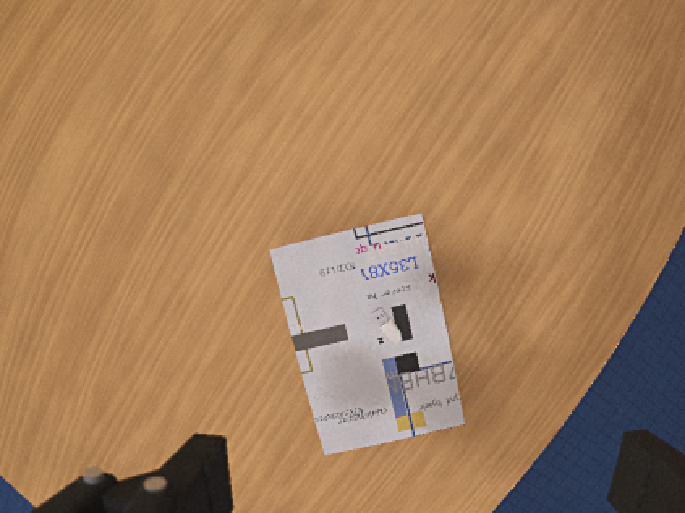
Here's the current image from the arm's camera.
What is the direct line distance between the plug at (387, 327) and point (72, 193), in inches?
13 in
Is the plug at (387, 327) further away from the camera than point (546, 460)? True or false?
False
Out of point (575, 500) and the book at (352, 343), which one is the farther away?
Point (575, 500)
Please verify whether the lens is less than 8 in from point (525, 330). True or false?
False
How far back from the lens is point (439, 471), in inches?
15 in
